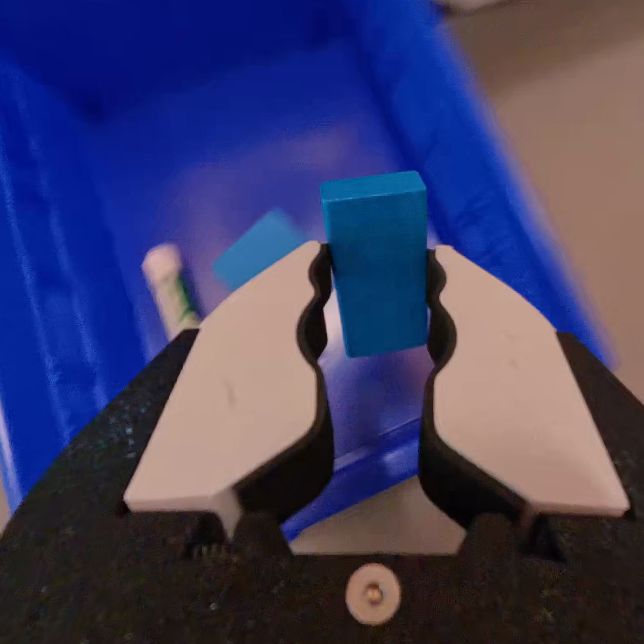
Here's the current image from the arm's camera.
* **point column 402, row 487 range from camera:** 25.4 centimeters.
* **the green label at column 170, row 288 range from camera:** 26.7 centimeters.
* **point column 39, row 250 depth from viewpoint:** 22.8 centimeters.
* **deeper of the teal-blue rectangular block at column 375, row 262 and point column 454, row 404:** The teal-blue rectangular block at column 375, row 262.
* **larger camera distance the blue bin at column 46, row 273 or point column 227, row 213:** Point column 227, row 213.
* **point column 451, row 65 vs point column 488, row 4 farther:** Point column 488, row 4.
